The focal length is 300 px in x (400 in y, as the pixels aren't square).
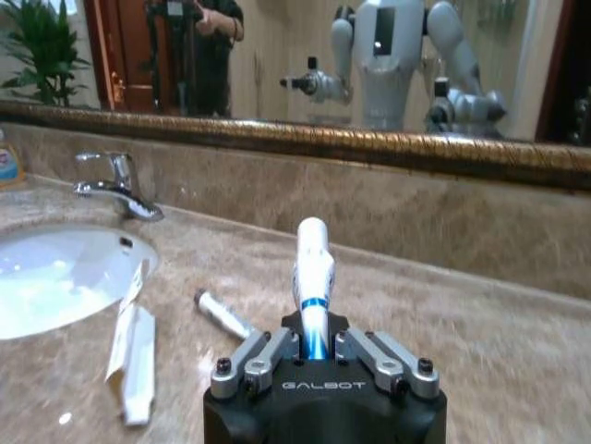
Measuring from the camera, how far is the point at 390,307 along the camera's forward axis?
0.460 meters

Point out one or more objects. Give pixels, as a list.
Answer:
- tube (312,268)

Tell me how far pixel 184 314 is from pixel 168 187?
0.414 metres

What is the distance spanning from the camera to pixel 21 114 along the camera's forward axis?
92.1 cm

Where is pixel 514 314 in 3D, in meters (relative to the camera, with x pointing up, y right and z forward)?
(-0.097, 0.323, 0.443)

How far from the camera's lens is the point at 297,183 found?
62.4 cm

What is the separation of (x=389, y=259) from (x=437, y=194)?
4.84 inches

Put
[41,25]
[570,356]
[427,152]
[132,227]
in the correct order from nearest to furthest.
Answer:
[570,356] < [427,152] < [132,227] < [41,25]

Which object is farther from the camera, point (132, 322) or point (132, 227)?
point (132, 227)

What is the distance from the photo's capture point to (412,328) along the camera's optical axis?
1.381 feet

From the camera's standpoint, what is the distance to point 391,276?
53.0 cm

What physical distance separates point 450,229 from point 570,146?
0.181m

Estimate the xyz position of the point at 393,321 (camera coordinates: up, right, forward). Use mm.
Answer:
(-101, 138, 432)

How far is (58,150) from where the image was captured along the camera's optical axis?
0.912 metres

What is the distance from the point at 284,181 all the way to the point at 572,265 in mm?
500

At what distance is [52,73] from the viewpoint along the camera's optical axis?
44.33 inches

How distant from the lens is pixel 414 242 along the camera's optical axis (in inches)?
21.82
